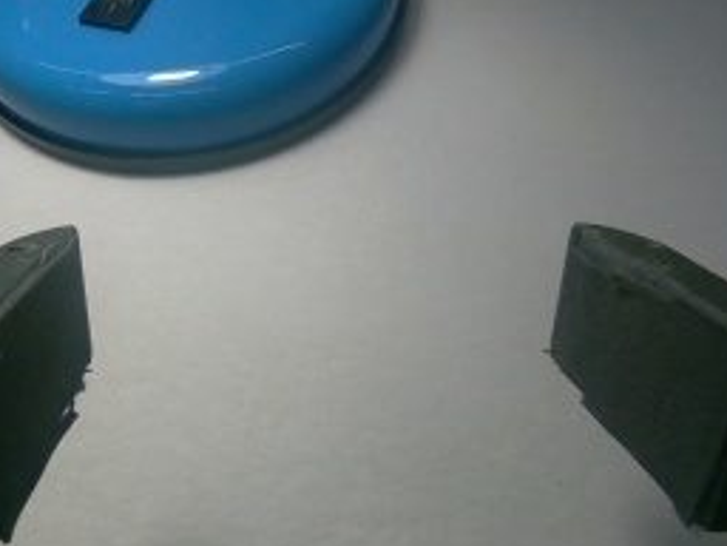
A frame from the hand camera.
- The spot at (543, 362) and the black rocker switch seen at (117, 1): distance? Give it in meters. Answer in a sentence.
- The spot at (543, 362) and the black rocker switch seen at (117, 1) are 0.140 metres apart.
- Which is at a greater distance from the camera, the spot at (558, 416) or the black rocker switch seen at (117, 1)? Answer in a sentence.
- Of the spot at (558, 416) and the black rocker switch seen at (117, 1), the camera is farther from the black rocker switch seen at (117, 1).
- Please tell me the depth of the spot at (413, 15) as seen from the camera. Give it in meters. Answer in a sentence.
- Judging by eye, the spot at (413, 15) is 0.194 metres from the camera.
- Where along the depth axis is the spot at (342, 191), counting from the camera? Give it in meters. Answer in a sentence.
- From the lens, the spot at (342, 191) is about 0.160 metres away.
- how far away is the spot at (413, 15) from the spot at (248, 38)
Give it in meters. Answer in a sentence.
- The segment joining the spot at (248, 38) and the spot at (413, 15) has a length of 0.061 metres.
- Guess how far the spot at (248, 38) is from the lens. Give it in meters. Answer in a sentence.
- The spot at (248, 38) appears at a camera distance of 0.157 metres.
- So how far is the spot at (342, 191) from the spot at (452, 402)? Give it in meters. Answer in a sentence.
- The distance from the spot at (342, 191) to the spot at (452, 402) is 0.060 metres.
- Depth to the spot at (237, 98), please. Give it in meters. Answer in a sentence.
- The spot at (237, 98) lies at roughly 0.154 metres from the camera.
